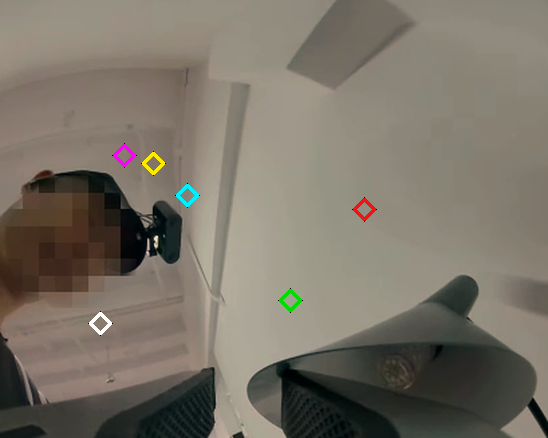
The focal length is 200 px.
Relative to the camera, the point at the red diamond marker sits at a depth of 0.41 metres.
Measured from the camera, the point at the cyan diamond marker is 1.47 metres away.
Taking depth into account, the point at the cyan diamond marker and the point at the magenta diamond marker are 0.63 metres apart.
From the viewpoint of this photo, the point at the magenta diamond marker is 1.36 metres away.
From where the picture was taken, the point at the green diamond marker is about 0.62 metres away.
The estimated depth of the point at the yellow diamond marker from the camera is 1.51 metres.
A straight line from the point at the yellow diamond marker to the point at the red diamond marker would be 1.67 metres long.
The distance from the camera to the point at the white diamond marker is 2.02 metres.
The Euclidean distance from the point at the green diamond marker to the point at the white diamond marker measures 3.14 metres.
